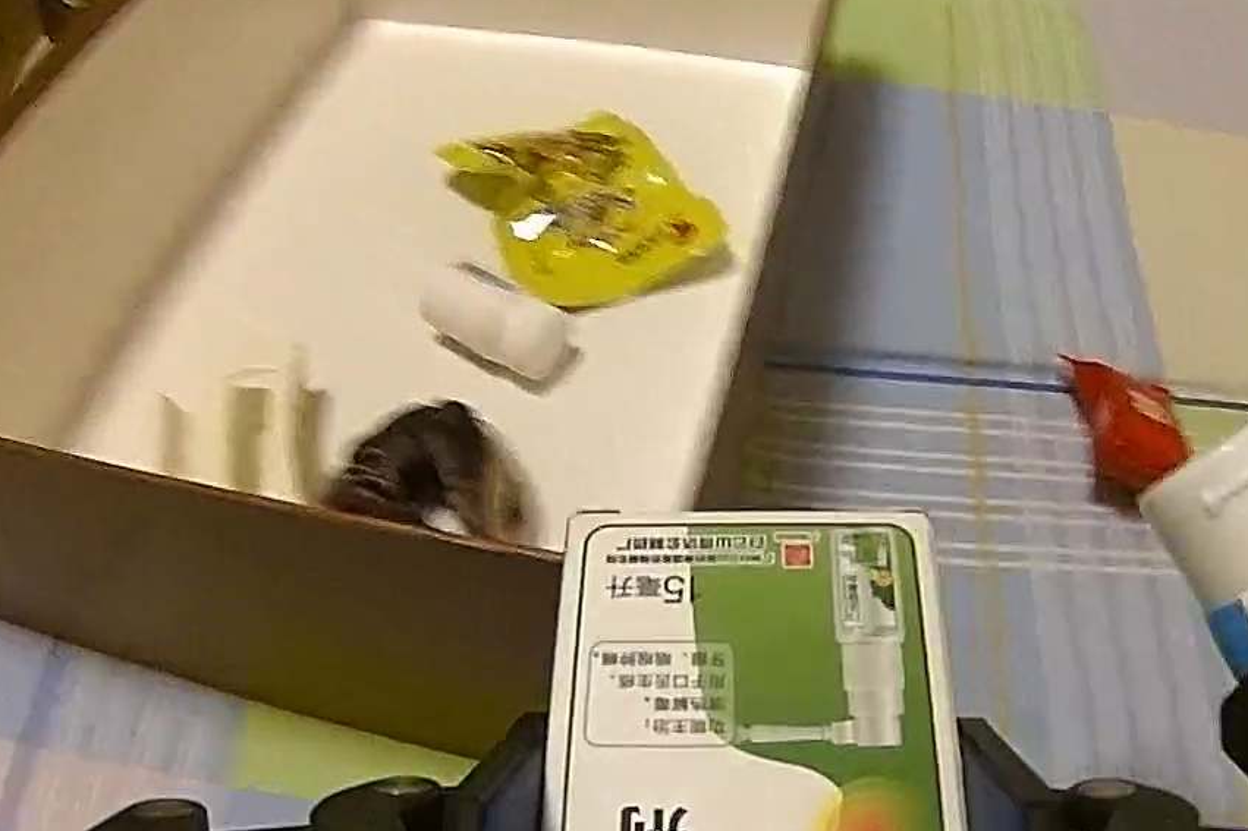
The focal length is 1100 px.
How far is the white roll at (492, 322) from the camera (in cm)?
37.1
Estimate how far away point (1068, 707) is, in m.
0.305
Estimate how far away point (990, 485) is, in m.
0.351
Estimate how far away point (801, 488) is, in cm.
34.5
